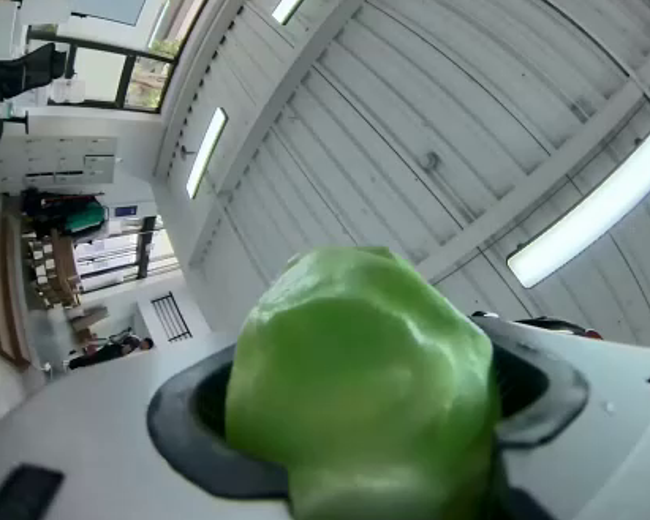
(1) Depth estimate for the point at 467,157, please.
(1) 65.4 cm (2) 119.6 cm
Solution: (2)
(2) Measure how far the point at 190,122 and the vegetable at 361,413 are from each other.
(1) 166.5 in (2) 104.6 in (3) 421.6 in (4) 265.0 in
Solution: (1)
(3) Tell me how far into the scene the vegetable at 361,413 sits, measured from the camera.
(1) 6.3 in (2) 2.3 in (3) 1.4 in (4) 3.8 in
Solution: (2)
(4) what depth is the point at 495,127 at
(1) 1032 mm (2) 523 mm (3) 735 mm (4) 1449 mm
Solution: (1)
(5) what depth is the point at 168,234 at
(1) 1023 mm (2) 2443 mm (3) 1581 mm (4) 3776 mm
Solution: (4)
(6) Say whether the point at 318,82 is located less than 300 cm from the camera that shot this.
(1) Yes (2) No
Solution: (1)
